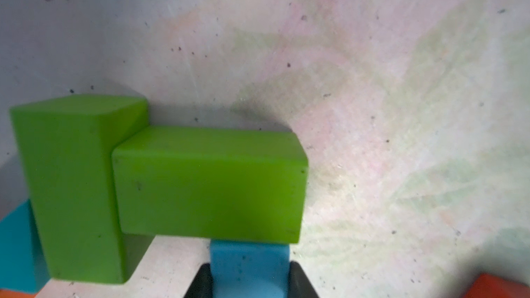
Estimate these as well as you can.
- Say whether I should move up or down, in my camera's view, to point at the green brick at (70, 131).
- up
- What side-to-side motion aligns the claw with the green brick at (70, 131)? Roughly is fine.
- left 0.05 m
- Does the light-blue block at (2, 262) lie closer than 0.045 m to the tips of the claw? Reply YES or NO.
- NO
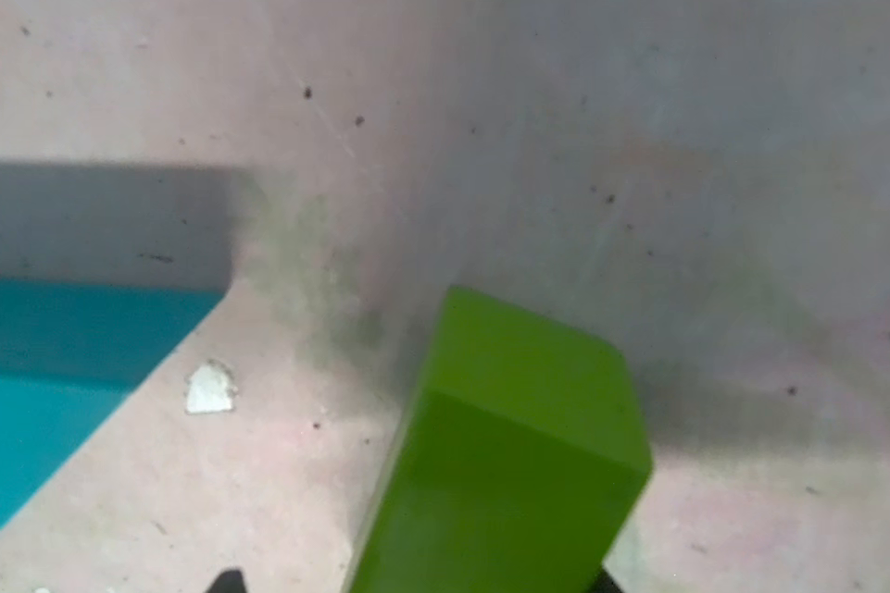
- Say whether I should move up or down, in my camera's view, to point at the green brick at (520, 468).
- up
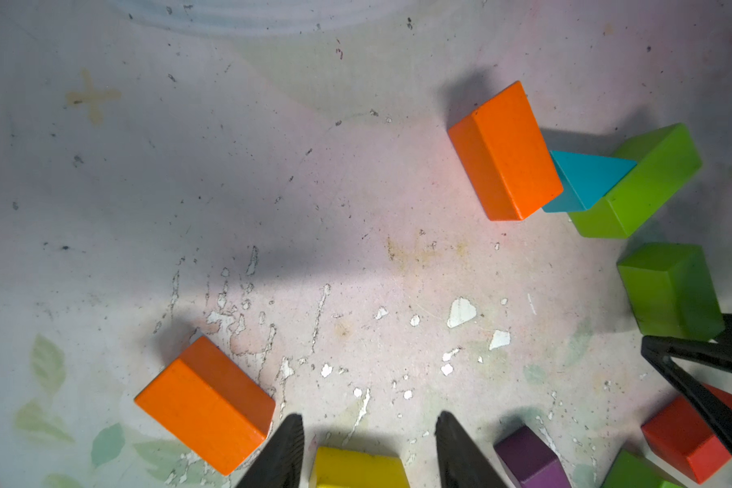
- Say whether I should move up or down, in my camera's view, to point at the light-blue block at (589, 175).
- up
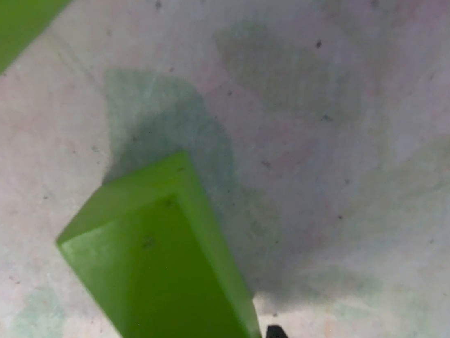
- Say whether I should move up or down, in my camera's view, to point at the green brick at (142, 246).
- up
